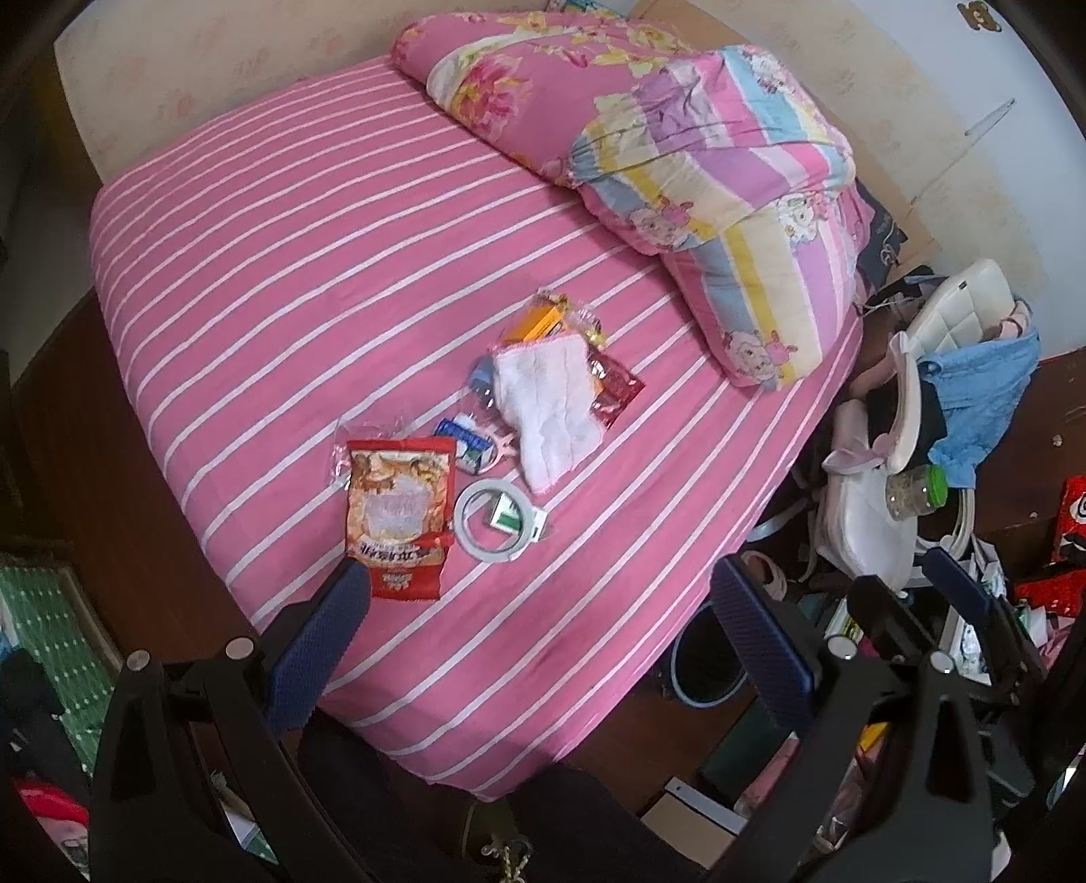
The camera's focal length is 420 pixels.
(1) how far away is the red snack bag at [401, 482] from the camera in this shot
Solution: About 47.2 centimeters.
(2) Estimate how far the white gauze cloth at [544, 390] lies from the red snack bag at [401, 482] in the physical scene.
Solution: About 20.6 centimeters.
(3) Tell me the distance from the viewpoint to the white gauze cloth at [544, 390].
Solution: About 51.2 centimeters.
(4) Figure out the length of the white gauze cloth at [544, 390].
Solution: About 18.2 centimeters.
